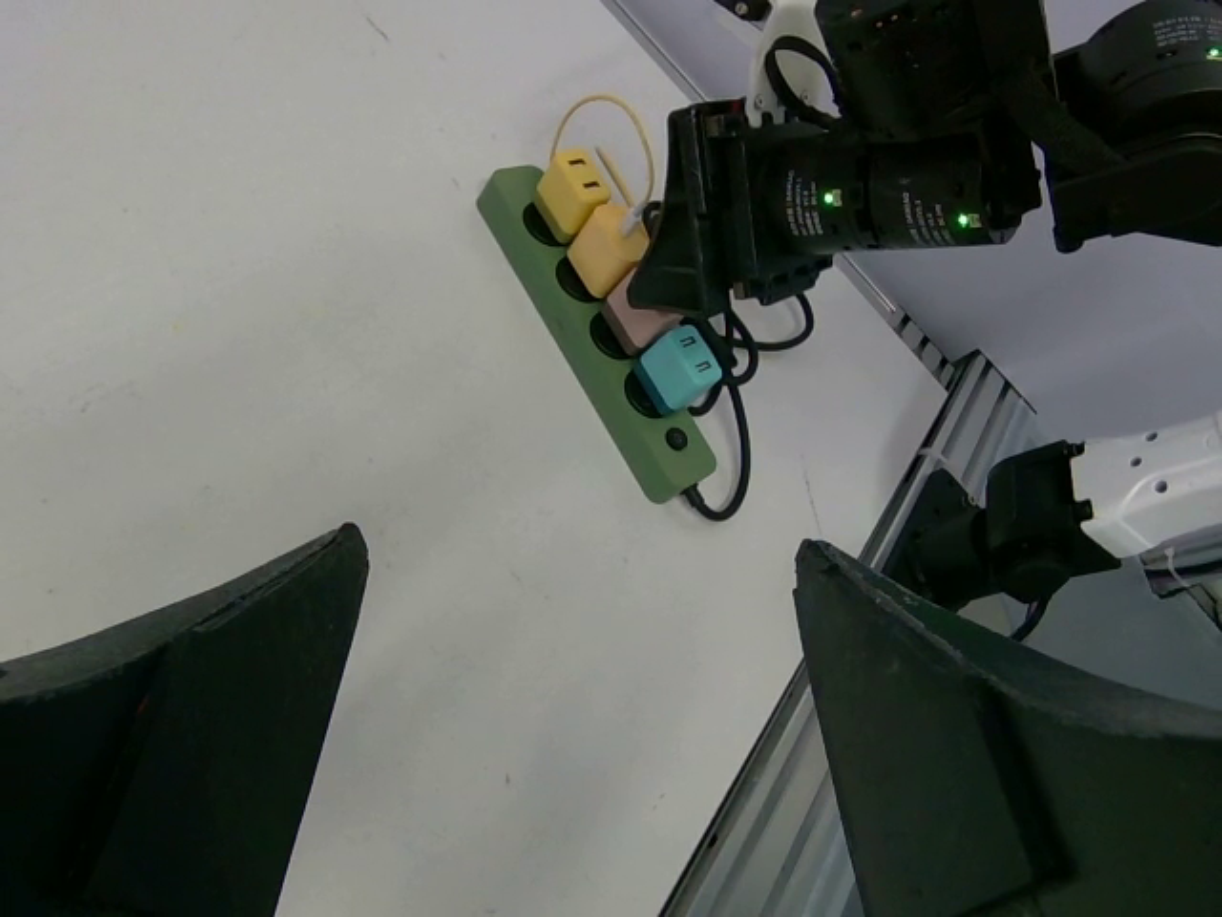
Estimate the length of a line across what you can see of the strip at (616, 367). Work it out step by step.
True size: about 24.9 cm
Endpoints: (500, 168), (687, 488)
Size in pixels = sqrt((687 - 500)^2 + (488 - 168)^2) = 371 px
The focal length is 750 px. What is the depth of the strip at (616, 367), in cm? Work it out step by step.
Distance = focal length * true size / size in pixels = 750 * 24.9 / 371 = 50.3 cm
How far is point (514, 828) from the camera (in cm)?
38.0
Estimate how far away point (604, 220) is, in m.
0.474
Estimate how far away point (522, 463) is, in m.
0.464
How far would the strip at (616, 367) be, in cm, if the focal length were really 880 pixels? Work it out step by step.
Distance = focal length * true size / size in pixels = 880 * 24.9 / 371 = 59.1 cm
